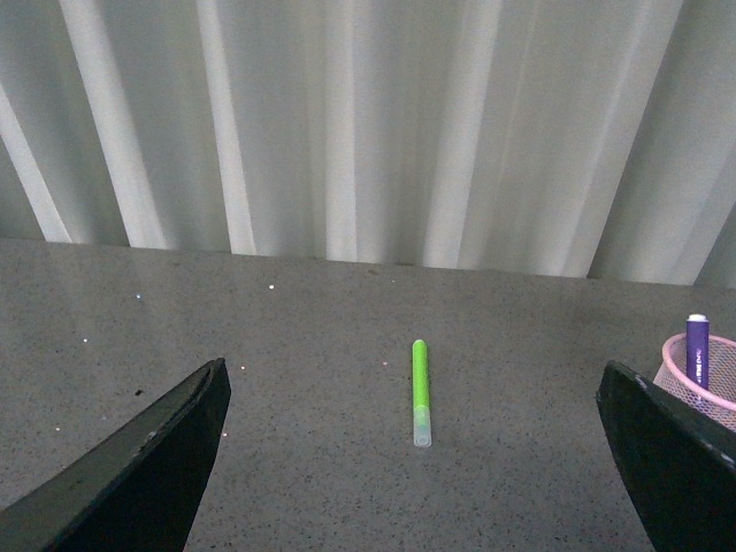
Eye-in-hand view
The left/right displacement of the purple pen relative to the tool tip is 0.27 m to the right.
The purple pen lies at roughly 0.39 m from the camera.
